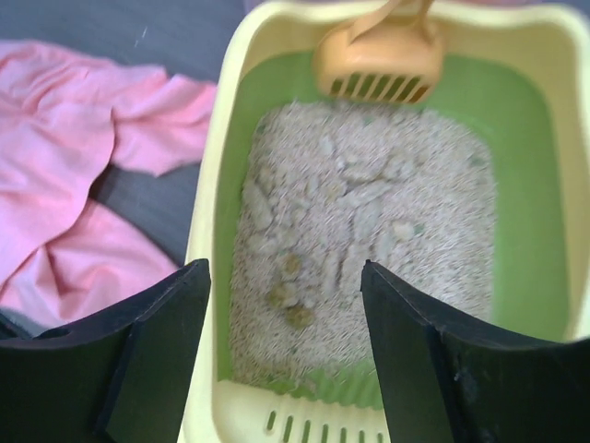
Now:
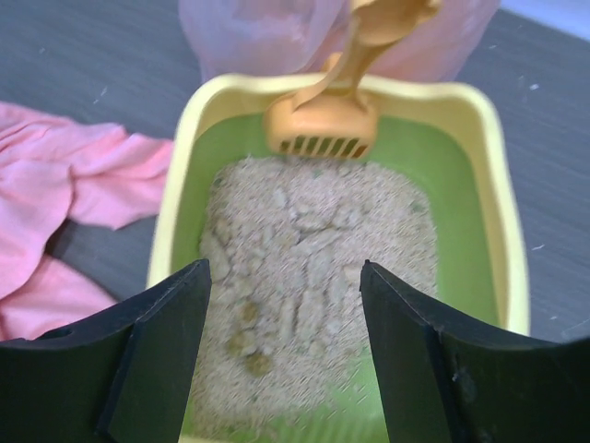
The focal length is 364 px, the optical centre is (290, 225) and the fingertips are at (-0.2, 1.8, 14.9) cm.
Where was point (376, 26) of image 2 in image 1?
out of view
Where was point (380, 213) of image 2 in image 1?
[435, 166]
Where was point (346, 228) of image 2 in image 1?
[397, 180]
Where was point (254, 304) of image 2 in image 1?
[297, 256]
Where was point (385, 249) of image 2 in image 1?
[439, 205]
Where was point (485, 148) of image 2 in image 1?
[577, 86]
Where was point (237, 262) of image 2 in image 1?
[280, 212]
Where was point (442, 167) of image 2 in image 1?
[511, 115]
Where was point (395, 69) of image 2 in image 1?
out of view
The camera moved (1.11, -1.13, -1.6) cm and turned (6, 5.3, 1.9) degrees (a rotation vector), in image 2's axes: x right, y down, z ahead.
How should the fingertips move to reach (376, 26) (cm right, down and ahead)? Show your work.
In image 1: out of view, so can't triangulate
Depth by eye ≈ 18.0 cm
Right of the camera ≈ 4.4 cm
Down from the camera ≈ -10.0 cm
From the fingertips = (right, down, depth) - fingertips = (4.4, -10.0, 18.0) - (-0.2, 1.8, 14.9) = (4.6, -11.8, 3.1) cm
Between the fingers? no
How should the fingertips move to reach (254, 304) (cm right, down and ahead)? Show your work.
In image 1: (297, 256)
Lens distortion: small
Corrected for the turn = (297, 256) rotated by (-6, -5.3, -1.9) degrees = (265, 295)
Disparity in x = 265 - 254 = 11 px
Pixels from centre = 265 - 290 = -25 px
Depth = (focal length * move right - pixels from centre * move ahead) / disparity = (364 * 1.11 - (-25) * (-1.6)) / 11 = (404.04 - 40) / 11 = 364.04 / 11 = 33.1 cm
Right of the camera = (x - centre x) * depth / focal length = (254 - 290) * 33.1 / 364 = -3.3 cm
Down from the camera = (y - centre y) * depth / focal length = (304 - 225) * 33.1 / 364 = 7.2 cm
From the fingertips = (right, down, depth) - fingertips = (-3.3, 7.2, 33.1) - (-0.2, 1.8, 14.9) = (-3.1, 5.4, 18.2) cm
Between the fingers? no
